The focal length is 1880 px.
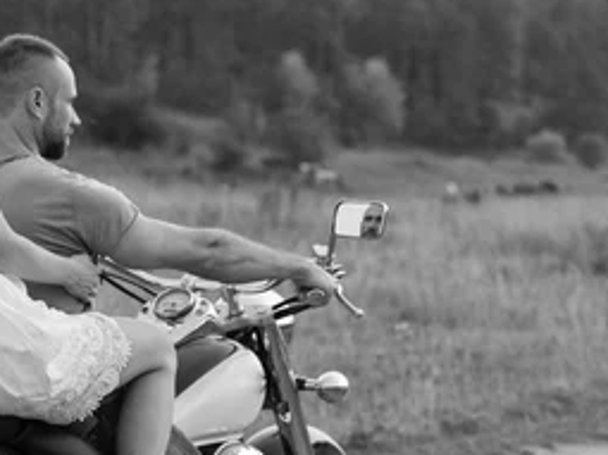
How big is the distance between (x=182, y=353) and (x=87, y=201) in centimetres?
67

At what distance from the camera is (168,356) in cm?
473

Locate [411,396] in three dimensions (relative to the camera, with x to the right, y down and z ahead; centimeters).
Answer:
(68, 108, 1195)

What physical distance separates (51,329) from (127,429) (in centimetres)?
41

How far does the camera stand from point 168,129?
230 ft

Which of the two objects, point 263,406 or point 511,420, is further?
point 511,420

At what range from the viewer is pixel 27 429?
4.57 m

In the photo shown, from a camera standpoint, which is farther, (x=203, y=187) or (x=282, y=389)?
(x=203, y=187)

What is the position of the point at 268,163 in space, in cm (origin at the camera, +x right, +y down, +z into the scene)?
(-123, -220, 6454)

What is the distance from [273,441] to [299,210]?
18795 millimetres

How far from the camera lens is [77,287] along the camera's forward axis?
476cm

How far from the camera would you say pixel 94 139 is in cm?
6626

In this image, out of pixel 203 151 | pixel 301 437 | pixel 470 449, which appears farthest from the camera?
pixel 203 151

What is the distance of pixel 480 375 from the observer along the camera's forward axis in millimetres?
13356

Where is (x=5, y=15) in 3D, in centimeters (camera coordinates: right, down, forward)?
(-1020, -725, 6461)

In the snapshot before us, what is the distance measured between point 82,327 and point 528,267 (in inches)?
674

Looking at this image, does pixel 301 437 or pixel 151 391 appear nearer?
pixel 151 391

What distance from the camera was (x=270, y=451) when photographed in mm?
5700

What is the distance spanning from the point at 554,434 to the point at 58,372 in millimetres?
7331

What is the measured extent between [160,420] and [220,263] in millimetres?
453

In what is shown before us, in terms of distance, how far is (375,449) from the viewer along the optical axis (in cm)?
1042

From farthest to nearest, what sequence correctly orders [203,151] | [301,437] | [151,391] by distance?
[203,151]
[301,437]
[151,391]

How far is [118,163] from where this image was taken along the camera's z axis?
55998 mm
